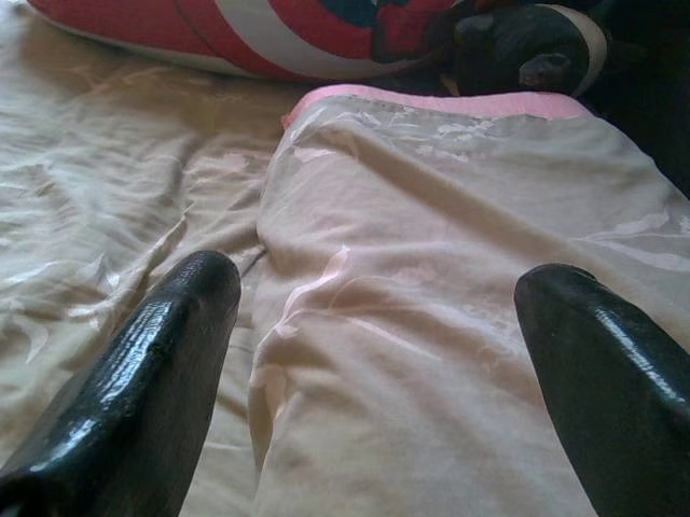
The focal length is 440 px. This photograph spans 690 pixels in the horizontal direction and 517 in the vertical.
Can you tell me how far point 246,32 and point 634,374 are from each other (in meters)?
0.597

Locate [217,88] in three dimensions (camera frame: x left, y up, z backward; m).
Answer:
(0.181, 0.238, -0.604)

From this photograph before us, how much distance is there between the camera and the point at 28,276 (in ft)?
1.132

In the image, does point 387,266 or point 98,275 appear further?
point 98,275

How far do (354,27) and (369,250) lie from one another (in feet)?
1.286

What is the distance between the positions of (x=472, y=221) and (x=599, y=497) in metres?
0.265

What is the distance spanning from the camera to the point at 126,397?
0.056m

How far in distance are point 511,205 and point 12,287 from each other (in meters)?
0.404

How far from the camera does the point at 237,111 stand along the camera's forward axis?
0.579 metres

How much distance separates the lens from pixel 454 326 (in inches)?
9.69

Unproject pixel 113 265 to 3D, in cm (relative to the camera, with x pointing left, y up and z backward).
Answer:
(20.0, -0.7, -37.0)

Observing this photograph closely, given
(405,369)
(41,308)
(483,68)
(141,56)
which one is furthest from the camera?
(141,56)

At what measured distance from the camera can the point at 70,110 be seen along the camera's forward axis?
0.517 m

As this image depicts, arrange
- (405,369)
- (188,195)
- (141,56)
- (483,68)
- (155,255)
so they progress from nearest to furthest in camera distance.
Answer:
(405,369) → (155,255) → (188,195) → (483,68) → (141,56)

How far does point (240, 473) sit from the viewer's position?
0.904 feet

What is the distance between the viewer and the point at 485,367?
0.233m

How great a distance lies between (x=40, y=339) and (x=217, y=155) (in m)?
0.280

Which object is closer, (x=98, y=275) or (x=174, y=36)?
(x=98, y=275)

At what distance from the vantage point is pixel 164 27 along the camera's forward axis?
21.82 inches

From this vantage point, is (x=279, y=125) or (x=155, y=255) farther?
(x=279, y=125)

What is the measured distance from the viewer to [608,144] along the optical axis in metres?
0.429

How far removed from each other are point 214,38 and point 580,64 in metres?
0.473

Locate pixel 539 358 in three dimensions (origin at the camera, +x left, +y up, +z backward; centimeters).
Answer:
(-4.2, -2.2, -9.2)
